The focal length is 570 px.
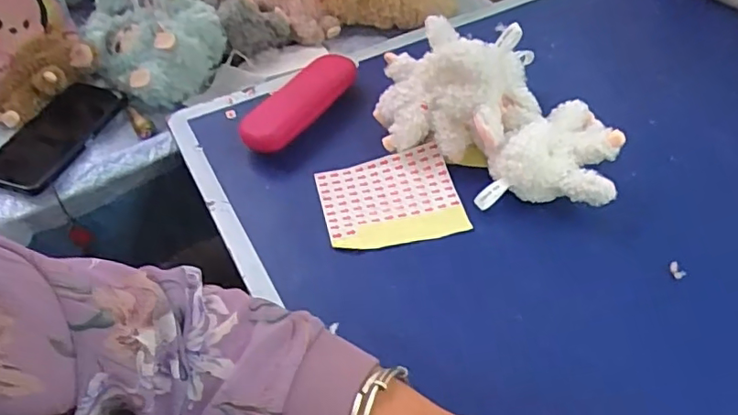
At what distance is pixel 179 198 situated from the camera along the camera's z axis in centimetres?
63.9

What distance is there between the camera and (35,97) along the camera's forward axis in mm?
597

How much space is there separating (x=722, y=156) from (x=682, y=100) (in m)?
0.088

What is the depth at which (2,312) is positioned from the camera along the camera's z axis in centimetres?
25.8

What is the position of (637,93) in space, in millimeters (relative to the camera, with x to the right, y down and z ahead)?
(288, -122, 618)

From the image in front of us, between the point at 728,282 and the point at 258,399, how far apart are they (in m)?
0.372

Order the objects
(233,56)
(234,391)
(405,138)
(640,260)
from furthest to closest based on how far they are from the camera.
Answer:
(233,56) > (405,138) > (640,260) > (234,391)

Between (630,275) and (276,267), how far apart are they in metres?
0.285

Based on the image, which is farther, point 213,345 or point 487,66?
point 487,66

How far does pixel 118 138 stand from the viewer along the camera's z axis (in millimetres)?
613

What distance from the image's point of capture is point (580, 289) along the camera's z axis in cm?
44.2

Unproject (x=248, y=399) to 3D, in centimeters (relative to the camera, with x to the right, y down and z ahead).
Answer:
(-7.1, 11.4, 33.6)

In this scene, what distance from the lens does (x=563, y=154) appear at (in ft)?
1.623

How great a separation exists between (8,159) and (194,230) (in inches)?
10.46

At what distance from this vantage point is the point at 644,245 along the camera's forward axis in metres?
0.464

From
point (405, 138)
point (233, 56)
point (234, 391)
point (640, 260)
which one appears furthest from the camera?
point (233, 56)

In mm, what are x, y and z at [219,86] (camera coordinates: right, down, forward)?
(-172, -138, 653)

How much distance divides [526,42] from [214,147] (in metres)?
0.342

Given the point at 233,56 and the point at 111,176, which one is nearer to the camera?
the point at 111,176

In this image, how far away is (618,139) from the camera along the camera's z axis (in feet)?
1.584

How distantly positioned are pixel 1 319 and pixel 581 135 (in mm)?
454

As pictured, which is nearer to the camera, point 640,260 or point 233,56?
point 640,260

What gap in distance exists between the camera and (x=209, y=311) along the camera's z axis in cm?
36.5
